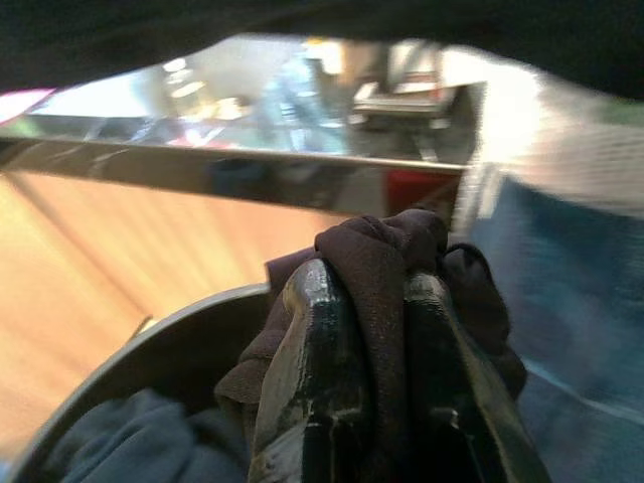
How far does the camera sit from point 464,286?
0.397 feet

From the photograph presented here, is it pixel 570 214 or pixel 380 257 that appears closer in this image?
pixel 380 257

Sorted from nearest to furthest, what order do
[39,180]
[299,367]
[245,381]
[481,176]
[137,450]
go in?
[299,367]
[245,381]
[137,450]
[481,176]
[39,180]

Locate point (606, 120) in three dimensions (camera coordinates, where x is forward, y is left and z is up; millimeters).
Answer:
(228, -158, 67)

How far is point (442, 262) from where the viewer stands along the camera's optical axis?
0.404ft

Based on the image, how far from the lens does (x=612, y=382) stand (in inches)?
14.68

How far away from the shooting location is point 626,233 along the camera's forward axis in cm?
27.6

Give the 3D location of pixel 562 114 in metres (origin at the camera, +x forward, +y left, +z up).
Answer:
(0.241, -0.141, 0.074)

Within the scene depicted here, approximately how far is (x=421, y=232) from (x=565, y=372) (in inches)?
15.02

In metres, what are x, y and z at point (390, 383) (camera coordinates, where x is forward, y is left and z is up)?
(0.062, -0.010, -0.022)

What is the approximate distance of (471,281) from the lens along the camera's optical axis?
12.2 centimetres

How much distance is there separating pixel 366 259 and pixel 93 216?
104.3 cm

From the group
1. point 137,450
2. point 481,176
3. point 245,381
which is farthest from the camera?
point 481,176

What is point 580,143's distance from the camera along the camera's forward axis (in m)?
0.248

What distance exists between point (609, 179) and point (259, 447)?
0.912 feet

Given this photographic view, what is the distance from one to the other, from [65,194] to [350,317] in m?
1.062

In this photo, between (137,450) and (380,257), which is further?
(137,450)

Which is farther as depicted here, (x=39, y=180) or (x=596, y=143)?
(x=39, y=180)

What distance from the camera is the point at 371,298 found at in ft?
0.233

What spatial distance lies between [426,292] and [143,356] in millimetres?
274

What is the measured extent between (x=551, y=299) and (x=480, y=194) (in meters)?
0.115

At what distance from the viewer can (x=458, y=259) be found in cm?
12.6

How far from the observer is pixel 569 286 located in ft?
1.139
